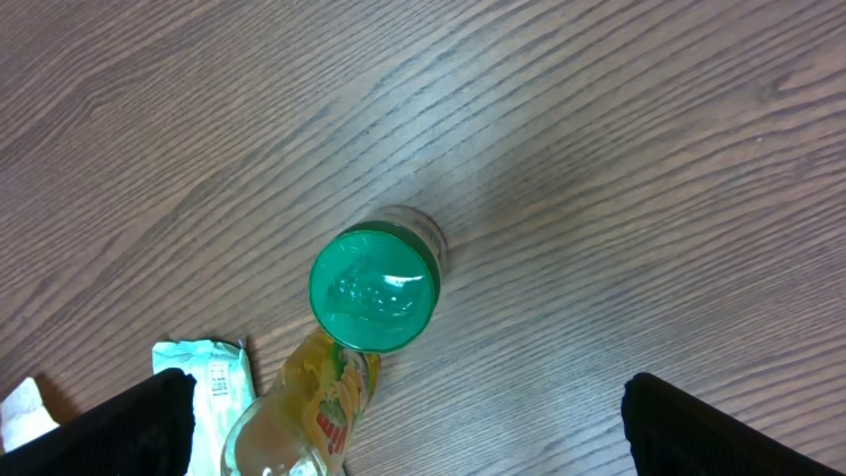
In top-left-origin pixel coordinates, would checking whether the y of the green-lidded jar @ x=373, y=287 exceeds the y of the yellow bottle @ x=312, y=410 return true?
=> No.
To push the yellow bottle @ x=312, y=410 away from the gripper, which side of it should your hand go on, left or right, as seen from the camera?
=> Right.
